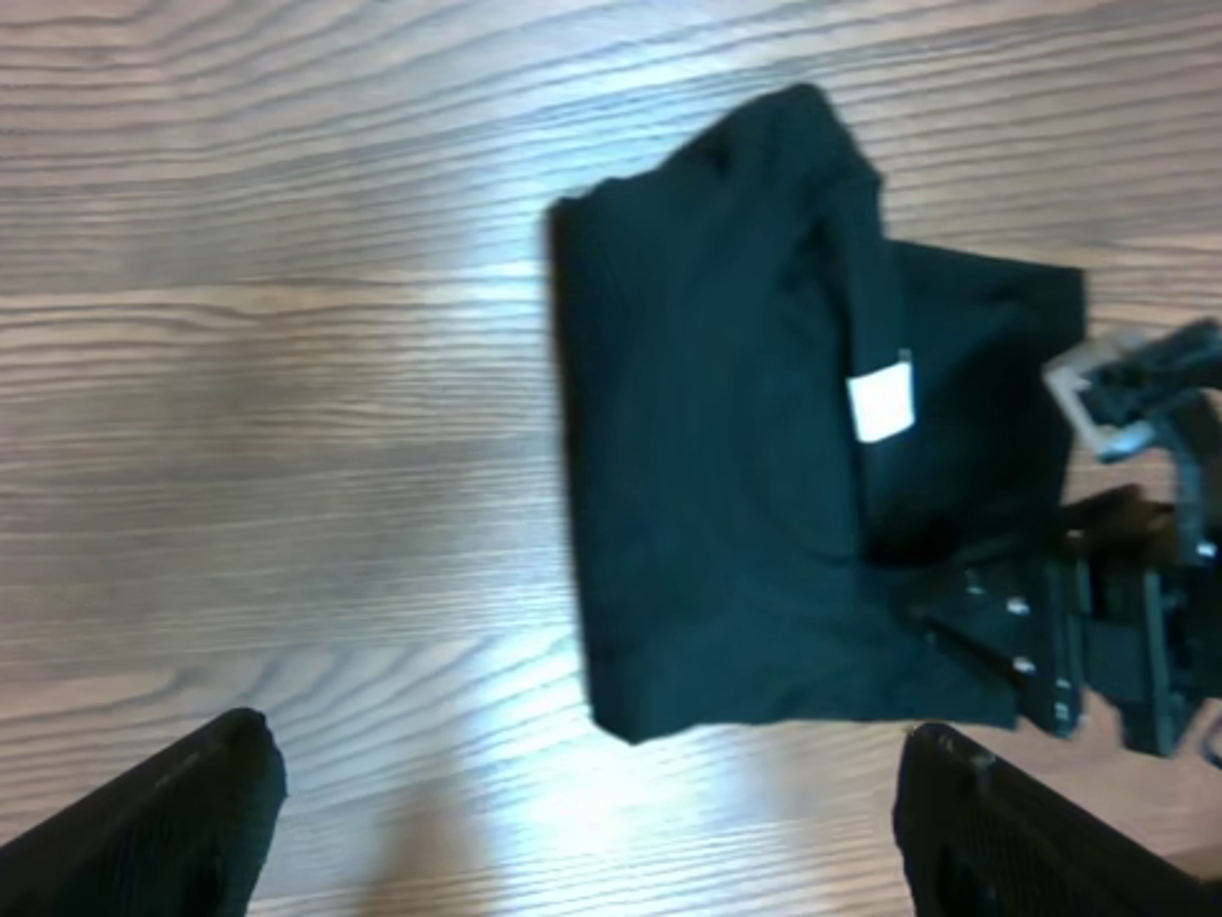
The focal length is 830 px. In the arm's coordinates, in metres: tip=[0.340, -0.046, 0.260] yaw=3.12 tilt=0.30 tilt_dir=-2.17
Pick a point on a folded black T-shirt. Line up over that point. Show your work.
Folded black T-shirt: at (716, 510)
Spot straight below the gripper: (483, 412)
Gap right in the image: about 0.102 m
Gap up in the image: about -0.044 m
Image right, in the arm's axes = (cos(yaw), sin(yaw)) = (cos(3.12), sin(3.12)) = (-1.000, 0.022)
Image up, in the arm's axes = (-sin(yaw), cos(yaw)) = (-0.022, -1.000)
Move = gap right * image right + gap up * image up = 0.102 * (-1.000, 0.022) + (-0.044) * (-0.022, -1.000) = (-0.101, 0.046) m
Target = tip + move = (0.340, -0.046) + (-0.101, 0.046) = (0.239, 0.000) m
Length of the move = sqrt((-0.101)^2 + 0.046^2) = 0.111 m
Lined up before the move (within 0.02 m)? 0.111 >= 0.02, so no
